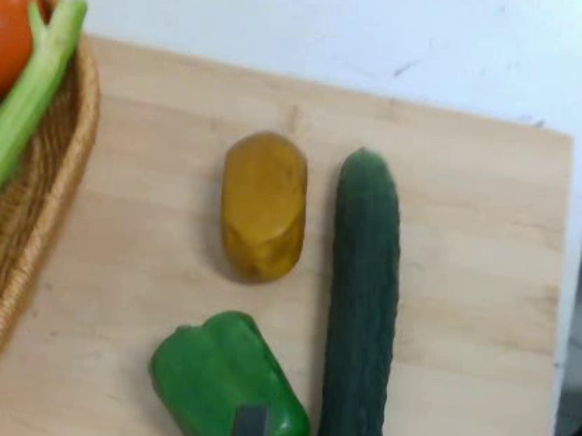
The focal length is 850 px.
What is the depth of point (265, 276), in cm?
49.3
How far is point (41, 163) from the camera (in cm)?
52.6
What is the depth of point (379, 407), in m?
0.461
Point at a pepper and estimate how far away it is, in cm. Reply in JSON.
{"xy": [222, 384], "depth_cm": 42.7}
